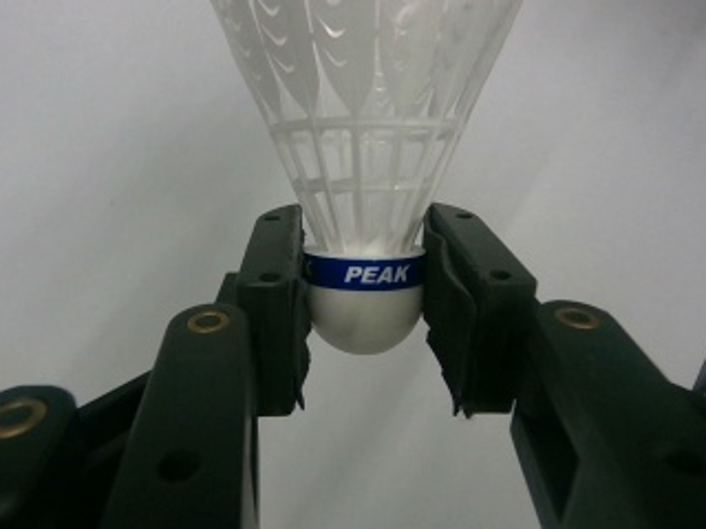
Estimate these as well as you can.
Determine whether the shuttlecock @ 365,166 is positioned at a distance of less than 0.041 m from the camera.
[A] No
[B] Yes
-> A
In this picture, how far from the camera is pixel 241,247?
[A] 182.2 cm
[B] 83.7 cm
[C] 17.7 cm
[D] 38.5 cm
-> C
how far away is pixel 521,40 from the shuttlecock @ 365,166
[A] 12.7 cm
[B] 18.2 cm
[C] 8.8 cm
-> B
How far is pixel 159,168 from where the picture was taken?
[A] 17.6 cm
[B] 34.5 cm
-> A
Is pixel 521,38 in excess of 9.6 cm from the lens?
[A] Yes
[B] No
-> A
